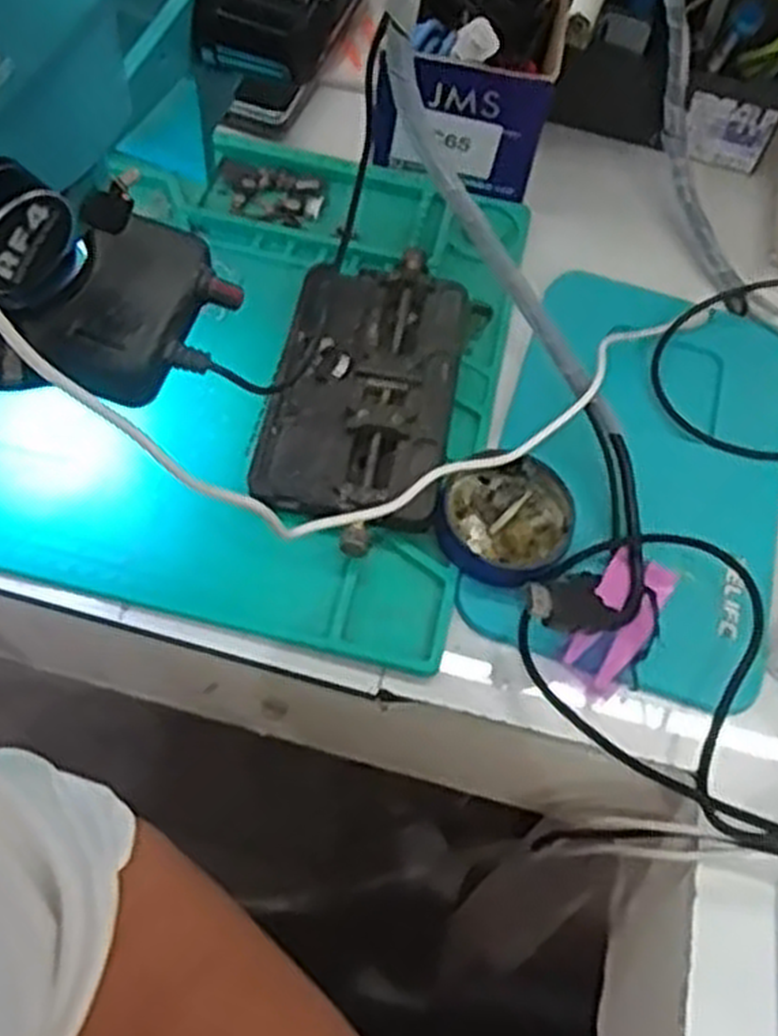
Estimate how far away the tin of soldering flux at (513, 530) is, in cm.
45.7
